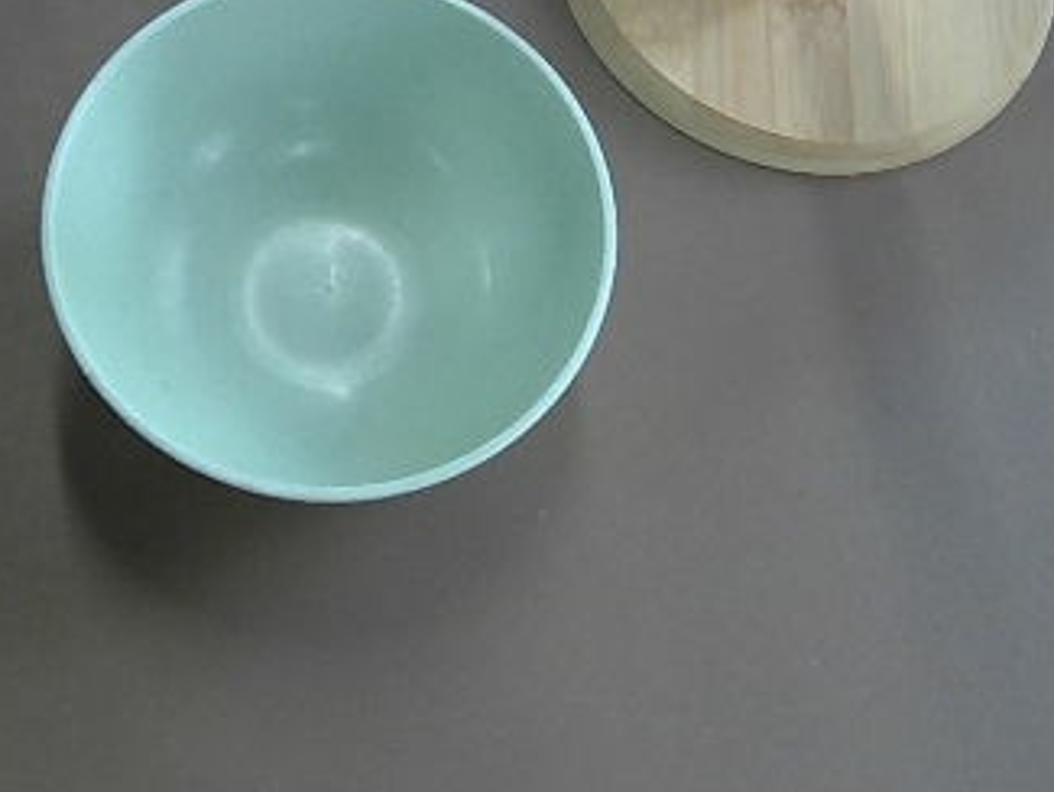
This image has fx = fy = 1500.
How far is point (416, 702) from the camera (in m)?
0.369
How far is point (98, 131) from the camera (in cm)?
35.7
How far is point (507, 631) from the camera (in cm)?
37.6
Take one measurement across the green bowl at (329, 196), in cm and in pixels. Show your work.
Actual size ≈ 13.2 cm
Edges: (43, 235), (614, 235)
Size in pixels = 614 − 43 = 571 px
